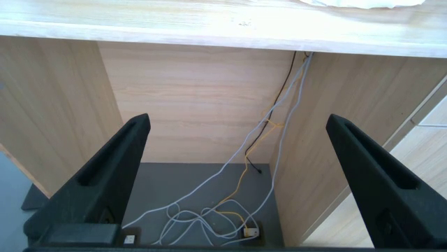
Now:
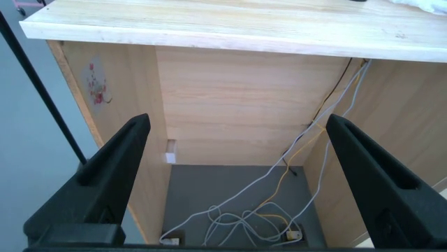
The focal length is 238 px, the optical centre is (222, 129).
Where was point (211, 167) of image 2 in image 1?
[175, 165]
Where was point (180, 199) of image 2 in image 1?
[140, 195]
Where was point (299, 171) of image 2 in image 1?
[264, 168]
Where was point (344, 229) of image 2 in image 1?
[295, 225]
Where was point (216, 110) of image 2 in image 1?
[170, 107]
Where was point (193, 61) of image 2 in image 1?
[137, 57]
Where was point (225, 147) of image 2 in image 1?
[186, 144]
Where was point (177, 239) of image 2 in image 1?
[132, 236]
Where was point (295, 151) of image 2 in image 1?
[257, 149]
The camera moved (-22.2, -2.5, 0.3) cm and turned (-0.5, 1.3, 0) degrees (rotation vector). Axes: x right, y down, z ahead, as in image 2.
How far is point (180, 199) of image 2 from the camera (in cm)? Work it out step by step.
Match in image 1: (140, 195)
Lens distortion: small
Without the rotation = (140, 195) rotated by (0.5, -1.3, 0) degrees = (134, 193)
Shift in x = 134 - 180 = -46 px
Pixels from centre = 134 - 222 = -88 px
Depth = (focal length * move right - pixels from centre * move ahead) / shift = (238 * (-22.2) - (-88) * 0.3) / (-46) = (-5283.6 - (-26.4)) / (-46) = -5257.2 / (-46) = 114.3 cm
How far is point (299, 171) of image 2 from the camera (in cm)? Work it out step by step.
Match in image 1: (264, 168)
Lens distortion: small
Without the rotation = (264, 168) rotated by (0.5, -1.3, 0) degrees = (258, 166)
Shift in x = 258 - 299 = -41 px
Pixels from centre = 258 - 222 = 36 px
Depth = (focal length * move right - pixels from centre * move ahead) / shift = (238 * (-22.2) - 36 * 0.3) / (-41) = (-5283.6 - 10.8) / (-41) = -5294.4 / (-41) = 129.1 cm
